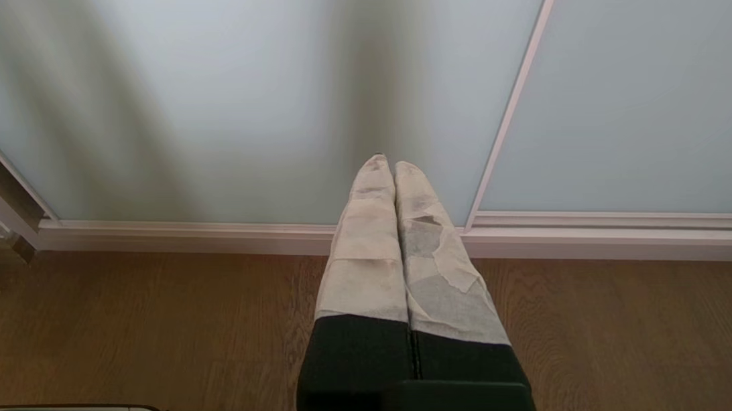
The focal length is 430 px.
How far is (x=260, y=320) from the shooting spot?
34.02 inches

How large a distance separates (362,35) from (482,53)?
6.57 inches

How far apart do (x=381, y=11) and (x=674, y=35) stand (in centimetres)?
39.5

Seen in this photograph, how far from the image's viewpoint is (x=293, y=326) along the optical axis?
861 millimetres

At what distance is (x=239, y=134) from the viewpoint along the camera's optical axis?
0.70 meters

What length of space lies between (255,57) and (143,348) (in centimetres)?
59.5

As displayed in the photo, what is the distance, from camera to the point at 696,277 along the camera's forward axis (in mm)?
1004

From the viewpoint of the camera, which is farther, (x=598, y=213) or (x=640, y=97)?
(x=598, y=213)

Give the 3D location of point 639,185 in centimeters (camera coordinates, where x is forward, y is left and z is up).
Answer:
(83.5, -51.9, 3.9)

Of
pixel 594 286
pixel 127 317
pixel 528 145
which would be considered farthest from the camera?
pixel 594 286

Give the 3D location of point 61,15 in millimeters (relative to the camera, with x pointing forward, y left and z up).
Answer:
(530, 390, 243)

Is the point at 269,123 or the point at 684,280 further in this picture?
the point at 684,280

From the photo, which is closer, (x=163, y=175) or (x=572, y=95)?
(x=572, y=95)

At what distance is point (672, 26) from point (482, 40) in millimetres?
247

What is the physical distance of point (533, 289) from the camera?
37.71 inches

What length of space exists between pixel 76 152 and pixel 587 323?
1.04 meters

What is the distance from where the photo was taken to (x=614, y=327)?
92.2 cm

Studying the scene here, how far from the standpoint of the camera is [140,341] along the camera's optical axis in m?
0.82

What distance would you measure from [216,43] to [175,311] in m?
0.55

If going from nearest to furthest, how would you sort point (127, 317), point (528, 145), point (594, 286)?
1. point (528, 145)
2. point (127, 317)
3. point (594, 286)

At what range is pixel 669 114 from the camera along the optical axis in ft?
2.28

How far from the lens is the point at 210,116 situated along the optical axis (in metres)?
0.67

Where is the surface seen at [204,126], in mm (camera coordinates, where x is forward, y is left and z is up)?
(685, 261, 126)
